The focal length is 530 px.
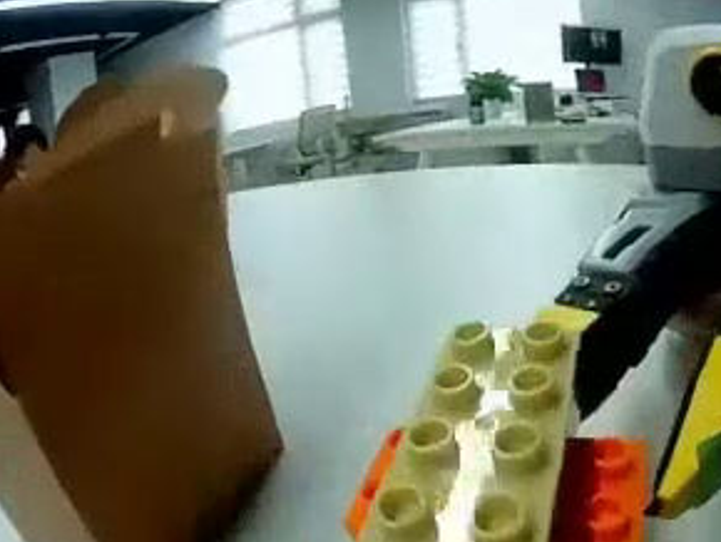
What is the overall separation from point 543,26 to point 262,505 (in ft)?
15.648

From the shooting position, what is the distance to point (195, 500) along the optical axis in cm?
15.9

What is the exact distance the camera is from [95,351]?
5.07 inches

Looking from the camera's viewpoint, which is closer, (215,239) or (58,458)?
(58,458)

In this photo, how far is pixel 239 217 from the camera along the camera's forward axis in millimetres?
783

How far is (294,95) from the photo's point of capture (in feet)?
16.710

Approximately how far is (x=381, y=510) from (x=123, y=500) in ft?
0.304

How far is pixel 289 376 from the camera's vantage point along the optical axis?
27.2cm

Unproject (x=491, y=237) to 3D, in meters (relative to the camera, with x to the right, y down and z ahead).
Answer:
(0.114, -0.030, 0.451)

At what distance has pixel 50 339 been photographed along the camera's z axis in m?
0.116

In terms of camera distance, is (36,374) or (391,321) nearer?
(36,374)

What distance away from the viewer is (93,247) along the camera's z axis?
0.128m

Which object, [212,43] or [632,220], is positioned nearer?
[632,220]

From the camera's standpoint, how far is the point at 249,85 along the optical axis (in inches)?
206.34

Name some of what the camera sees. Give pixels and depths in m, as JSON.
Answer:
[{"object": "opened paper box", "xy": [113, 359], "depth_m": 0.135}]

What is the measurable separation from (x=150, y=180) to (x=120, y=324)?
42mm

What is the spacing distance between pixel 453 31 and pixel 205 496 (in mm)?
4853

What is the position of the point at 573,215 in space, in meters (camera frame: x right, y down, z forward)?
(0.210, -0.060, 0.494)
